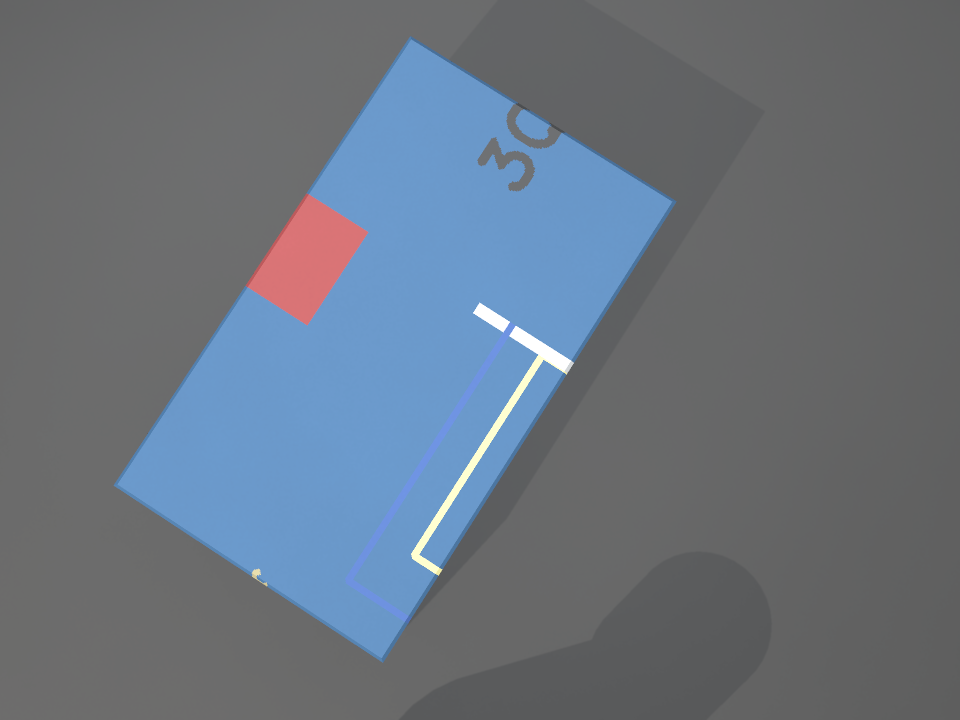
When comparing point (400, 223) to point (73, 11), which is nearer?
point (400, 223)

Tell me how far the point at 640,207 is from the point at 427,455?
0.239ft

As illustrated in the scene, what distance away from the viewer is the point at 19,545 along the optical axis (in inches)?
12.09

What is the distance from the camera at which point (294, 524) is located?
10.40 inches

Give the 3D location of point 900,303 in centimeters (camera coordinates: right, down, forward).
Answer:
(10.8, -1.5, 30.9)

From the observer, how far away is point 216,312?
31.2cm

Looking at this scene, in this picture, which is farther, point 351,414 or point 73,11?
point 73,11

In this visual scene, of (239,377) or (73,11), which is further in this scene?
(73,11)

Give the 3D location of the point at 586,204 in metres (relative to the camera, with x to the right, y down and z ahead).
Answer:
(0.024, -0.035, 0.269)

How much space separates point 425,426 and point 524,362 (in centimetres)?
2.6

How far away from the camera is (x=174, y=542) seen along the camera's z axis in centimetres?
30.7

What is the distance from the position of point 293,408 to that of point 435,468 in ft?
0.112

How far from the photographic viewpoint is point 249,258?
31.3cm

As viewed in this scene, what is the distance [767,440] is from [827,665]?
58mm

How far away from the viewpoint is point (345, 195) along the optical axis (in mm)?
270

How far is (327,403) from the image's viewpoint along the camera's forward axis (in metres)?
0.266

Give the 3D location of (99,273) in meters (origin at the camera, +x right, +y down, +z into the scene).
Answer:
(-0.099, -0.022, 0.313)

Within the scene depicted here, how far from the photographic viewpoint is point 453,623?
0.997 feet

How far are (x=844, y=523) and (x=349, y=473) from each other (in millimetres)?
128

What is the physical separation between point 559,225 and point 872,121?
0.330 feet

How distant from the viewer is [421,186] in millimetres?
270
